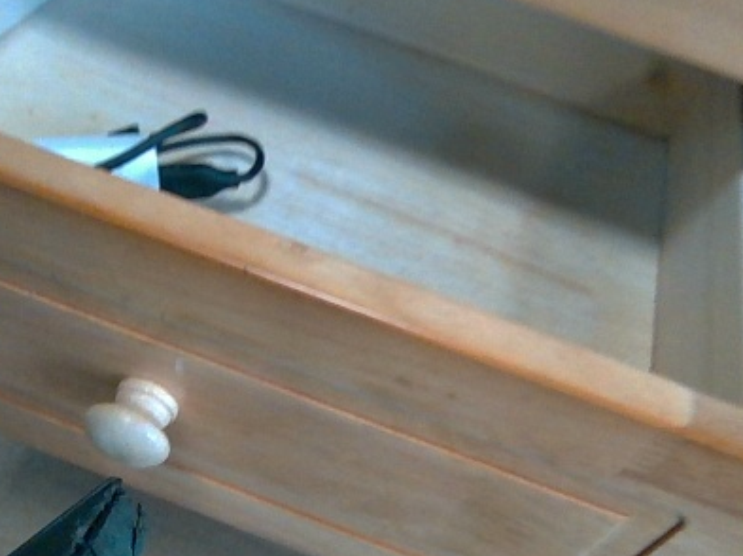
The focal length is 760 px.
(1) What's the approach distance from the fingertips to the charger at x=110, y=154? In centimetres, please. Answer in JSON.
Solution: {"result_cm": 21.7}
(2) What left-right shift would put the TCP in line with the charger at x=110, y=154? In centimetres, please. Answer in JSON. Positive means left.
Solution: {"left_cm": 11.1}
